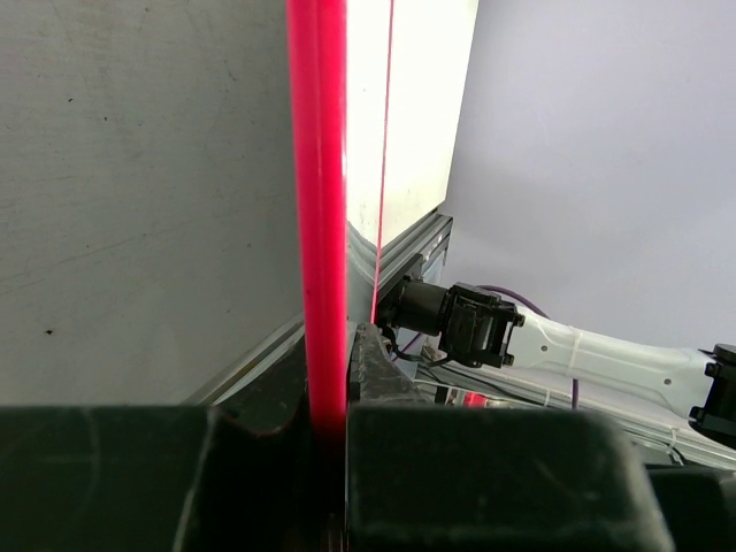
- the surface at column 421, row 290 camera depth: 55.1 centimeters
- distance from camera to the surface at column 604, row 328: 76.4 centimeters
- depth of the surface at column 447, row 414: 3.4 centimeters
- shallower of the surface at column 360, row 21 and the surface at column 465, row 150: The surface at column 360, row 21
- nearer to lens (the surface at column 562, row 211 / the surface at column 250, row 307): The surface at column 250, row 307
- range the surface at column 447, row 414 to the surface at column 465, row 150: 77.2 centimeters
